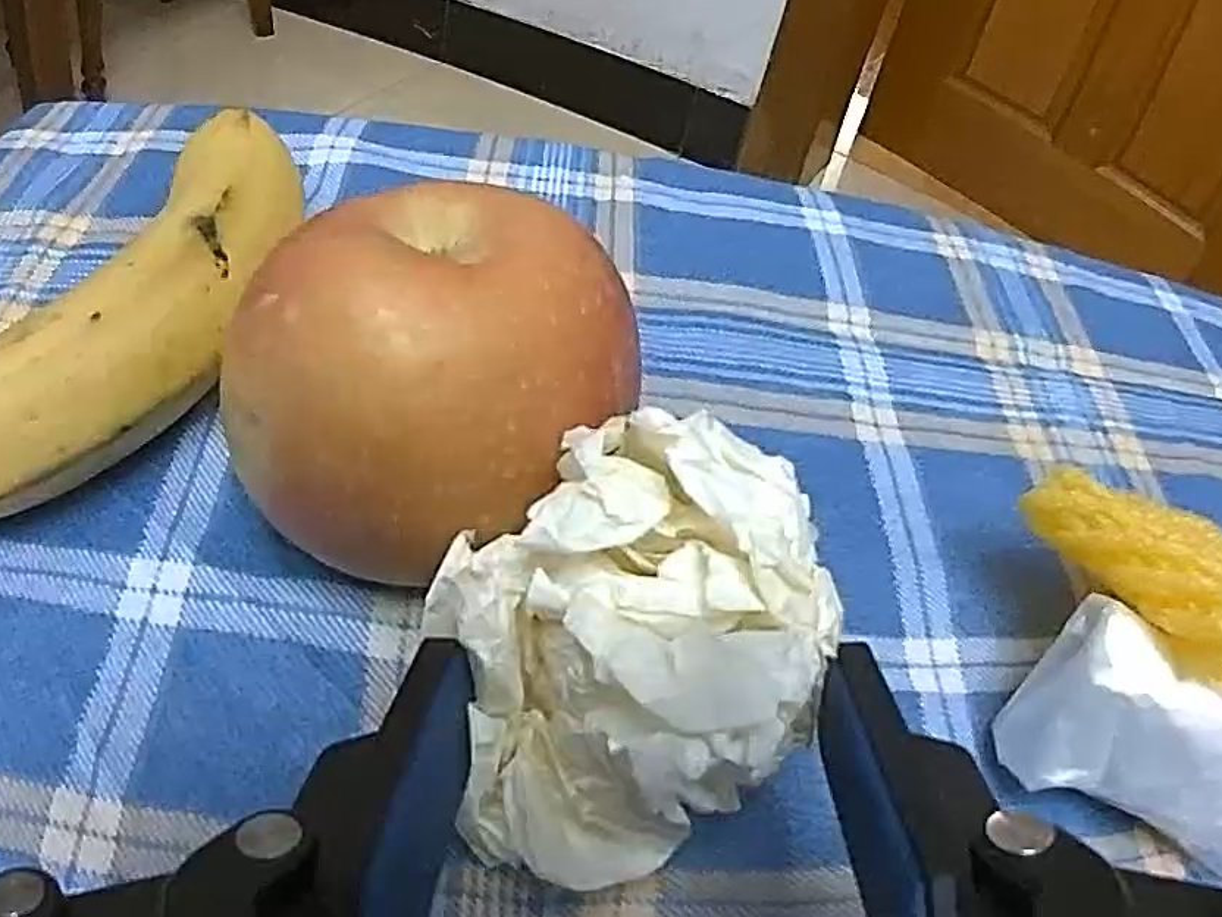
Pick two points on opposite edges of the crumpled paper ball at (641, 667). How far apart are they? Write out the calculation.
Physical size: about 4.5 cm
Opposite edges: (517, 533), (754, 789)
Size in the image = sqrt((754 - 517)^2 + (789 - 533)^2) = 349 px
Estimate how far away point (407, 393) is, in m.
0.118
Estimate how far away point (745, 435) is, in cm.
20.5
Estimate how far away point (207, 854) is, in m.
0.069
